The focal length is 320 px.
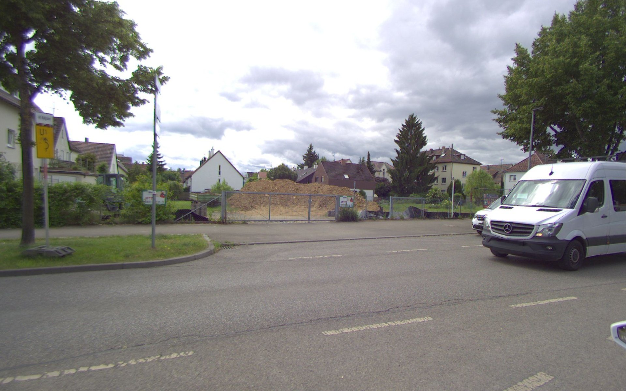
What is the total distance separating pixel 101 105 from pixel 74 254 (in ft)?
11.7

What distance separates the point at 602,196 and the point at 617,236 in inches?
67.9

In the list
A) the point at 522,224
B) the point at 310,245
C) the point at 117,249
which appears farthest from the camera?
the point at 310,245

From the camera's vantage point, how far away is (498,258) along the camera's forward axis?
818cm

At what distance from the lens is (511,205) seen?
872cm

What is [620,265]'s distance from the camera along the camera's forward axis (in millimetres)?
7760

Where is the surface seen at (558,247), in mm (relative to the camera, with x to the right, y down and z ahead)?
(5605, 1092, 7394)

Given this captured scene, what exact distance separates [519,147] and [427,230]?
1024 centimetres

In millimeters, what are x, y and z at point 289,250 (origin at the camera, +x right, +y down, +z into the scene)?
(-721, 1382, 8750)

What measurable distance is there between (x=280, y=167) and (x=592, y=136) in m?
63.5

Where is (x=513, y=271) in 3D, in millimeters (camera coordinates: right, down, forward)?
(4222, 1508, 6861)

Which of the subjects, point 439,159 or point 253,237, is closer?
point 253,237

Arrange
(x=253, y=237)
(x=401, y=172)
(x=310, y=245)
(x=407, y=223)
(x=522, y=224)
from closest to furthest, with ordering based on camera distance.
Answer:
(x=522, y=224) → (x=310, y=245) → (x=253, y=237) → (x=407, y=223) → (x=401, y=172)

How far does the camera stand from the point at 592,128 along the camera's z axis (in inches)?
664

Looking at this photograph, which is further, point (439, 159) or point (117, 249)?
point (439, 159)

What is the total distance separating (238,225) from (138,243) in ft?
16.1

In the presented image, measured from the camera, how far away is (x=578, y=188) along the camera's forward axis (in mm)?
9470

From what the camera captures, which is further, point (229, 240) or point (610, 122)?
point (610, 122)

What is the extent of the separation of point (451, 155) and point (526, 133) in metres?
60.8

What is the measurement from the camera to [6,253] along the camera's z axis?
6471 mm

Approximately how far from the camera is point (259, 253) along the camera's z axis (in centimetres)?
834

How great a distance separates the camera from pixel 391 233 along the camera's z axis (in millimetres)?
12369

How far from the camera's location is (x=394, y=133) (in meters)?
75.8
